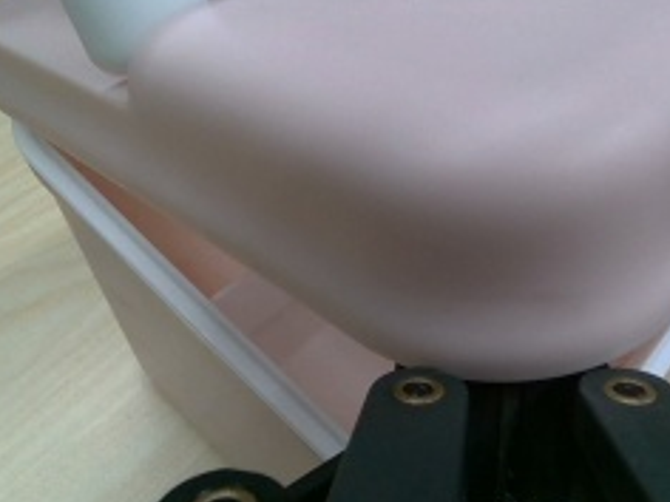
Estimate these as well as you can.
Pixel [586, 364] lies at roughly 3.0 inches from the camera.
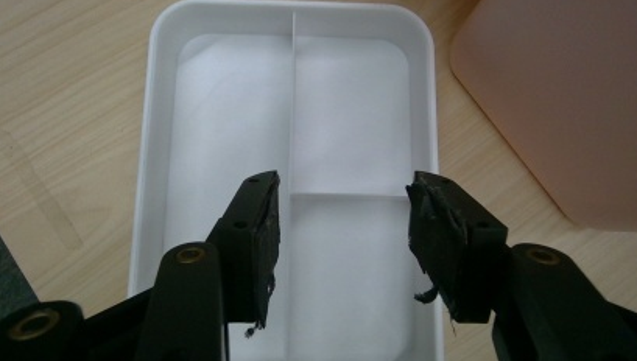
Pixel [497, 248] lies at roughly 2.9 inches from the camera.
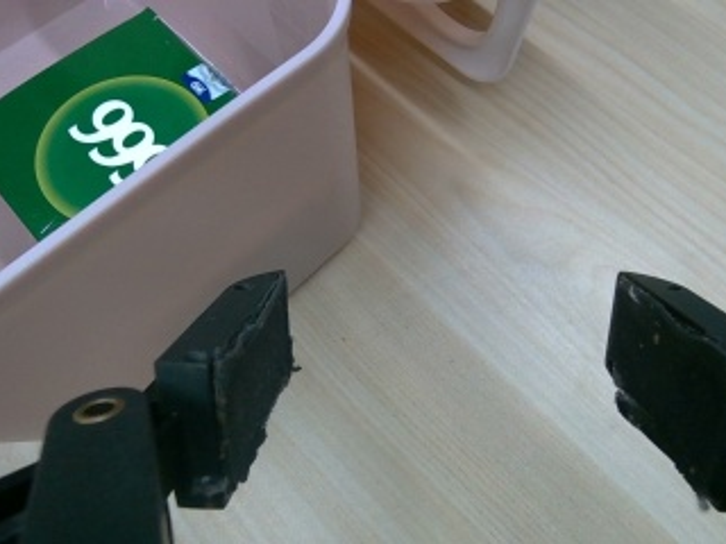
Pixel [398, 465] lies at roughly 7.8 inches from the camera.
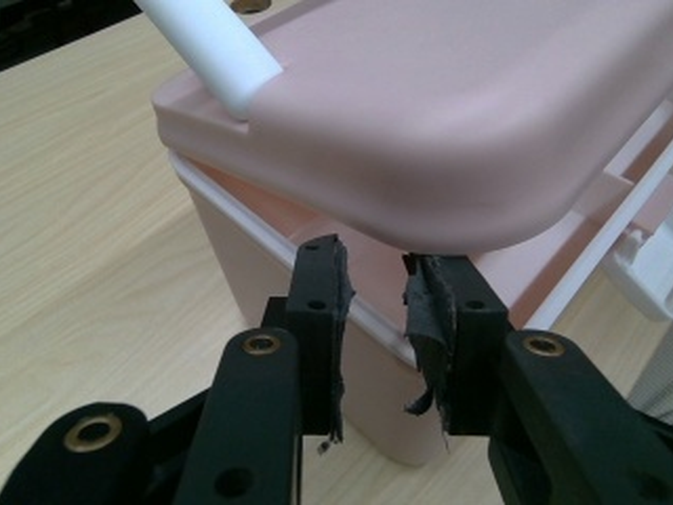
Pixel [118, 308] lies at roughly 11.4 inches from the camera.
